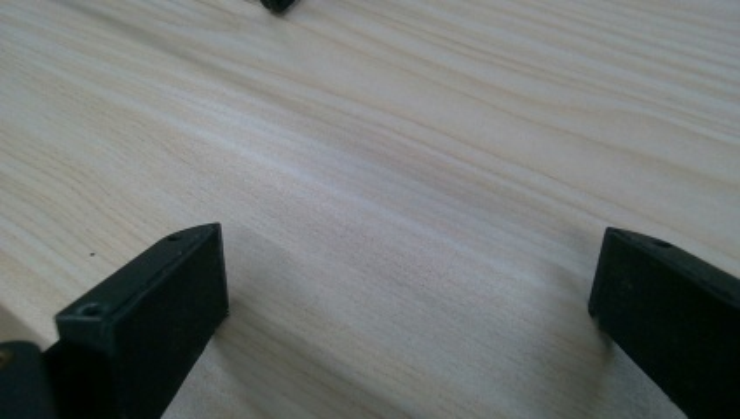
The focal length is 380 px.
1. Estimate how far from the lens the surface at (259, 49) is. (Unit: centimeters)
13.9 centimeters.
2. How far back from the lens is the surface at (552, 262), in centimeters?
10.1 centimeters.
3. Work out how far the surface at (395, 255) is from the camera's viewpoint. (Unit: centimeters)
10.2 centimeters.
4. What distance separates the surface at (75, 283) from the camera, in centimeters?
9.9 centimeters.
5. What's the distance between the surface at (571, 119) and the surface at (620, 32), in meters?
0.052 meters.
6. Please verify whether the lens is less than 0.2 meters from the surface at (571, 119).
Yes.
